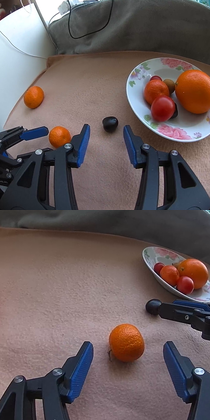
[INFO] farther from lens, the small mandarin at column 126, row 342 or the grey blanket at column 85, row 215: The grey blanket
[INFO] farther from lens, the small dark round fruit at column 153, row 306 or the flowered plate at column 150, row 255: The flowered plate
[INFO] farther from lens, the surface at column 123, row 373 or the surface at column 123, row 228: The surface at column 123, row 228
